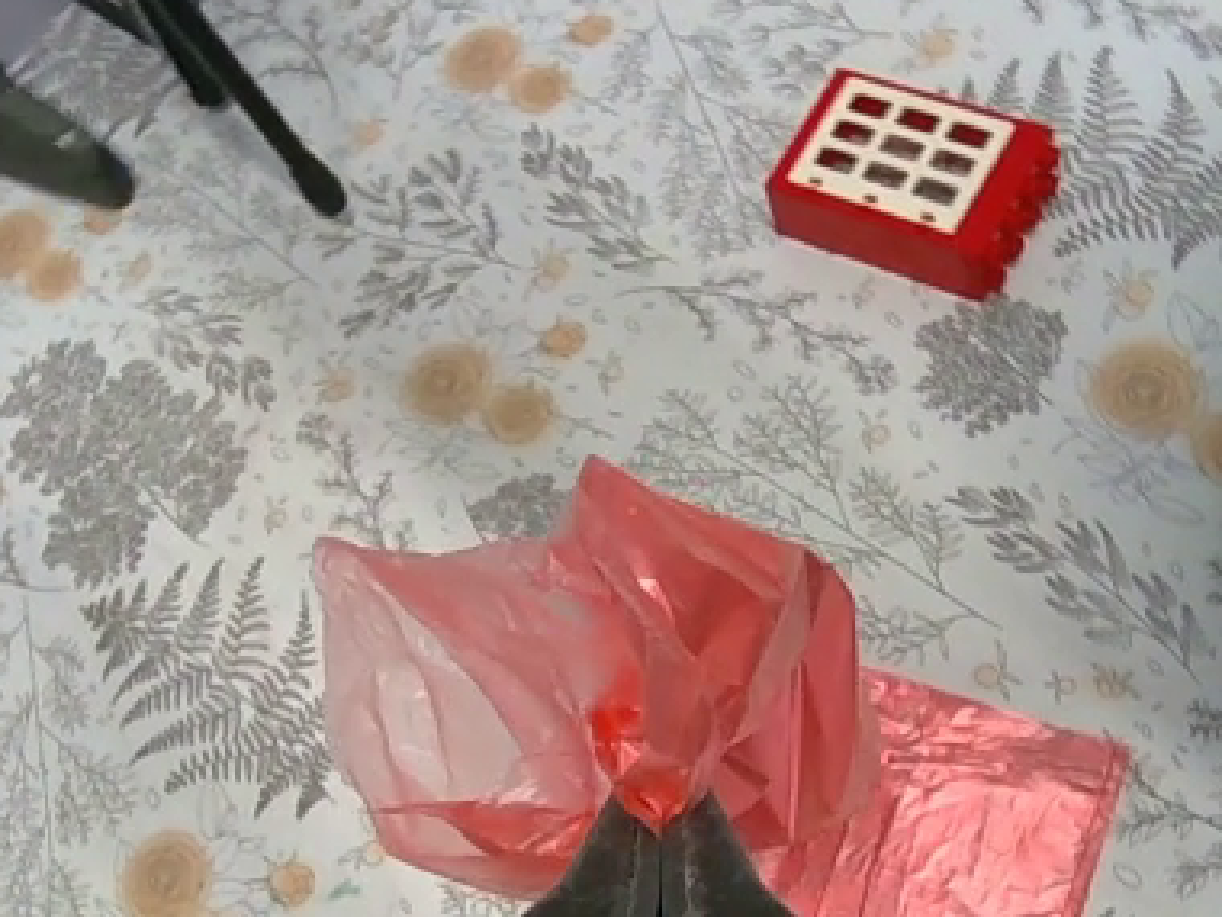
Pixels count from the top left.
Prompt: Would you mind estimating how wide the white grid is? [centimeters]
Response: 7.3

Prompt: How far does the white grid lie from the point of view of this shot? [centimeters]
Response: 49.7

